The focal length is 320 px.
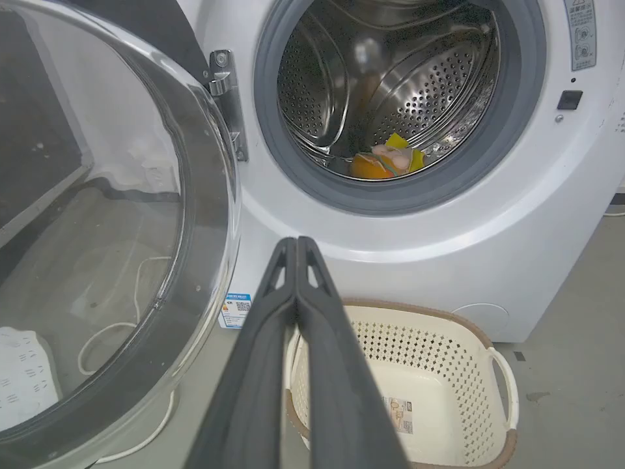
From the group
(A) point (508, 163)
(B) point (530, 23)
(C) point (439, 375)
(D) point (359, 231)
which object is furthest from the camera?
(C) point (439, 375)

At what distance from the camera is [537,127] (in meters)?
0.395

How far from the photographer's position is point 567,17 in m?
0.322

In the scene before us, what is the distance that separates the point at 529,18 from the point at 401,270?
362 millimetres

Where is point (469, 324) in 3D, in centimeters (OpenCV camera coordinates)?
(25.2, 14.5, 52.2)

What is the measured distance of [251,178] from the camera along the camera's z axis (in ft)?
1.541

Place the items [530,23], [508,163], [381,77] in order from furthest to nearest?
1. [381,77]
2. [508,163]
3. [530,23]

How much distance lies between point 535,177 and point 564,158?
1.53 inches

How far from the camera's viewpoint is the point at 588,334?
26.46 inches

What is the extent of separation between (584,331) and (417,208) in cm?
52.3

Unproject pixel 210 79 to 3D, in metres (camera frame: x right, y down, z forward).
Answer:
(-0.117, -0.178, 0.355)

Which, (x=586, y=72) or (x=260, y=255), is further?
(x=260, y=255)

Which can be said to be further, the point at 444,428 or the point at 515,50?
the point at 444,428

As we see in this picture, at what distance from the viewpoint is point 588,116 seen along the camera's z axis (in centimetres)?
37.8

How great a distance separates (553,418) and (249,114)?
2.302ft

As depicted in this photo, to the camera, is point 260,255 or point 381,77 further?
point 381,77

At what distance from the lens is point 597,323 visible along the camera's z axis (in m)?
0.691

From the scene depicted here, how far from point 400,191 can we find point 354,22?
408mm

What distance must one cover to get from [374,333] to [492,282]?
0.219 metres

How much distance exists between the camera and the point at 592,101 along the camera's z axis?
14.45 inches

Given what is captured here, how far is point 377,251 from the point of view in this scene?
529 mm

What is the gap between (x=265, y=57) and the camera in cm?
37.0

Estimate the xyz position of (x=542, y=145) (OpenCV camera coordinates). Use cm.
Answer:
(29.4, -11.3, 40.7)
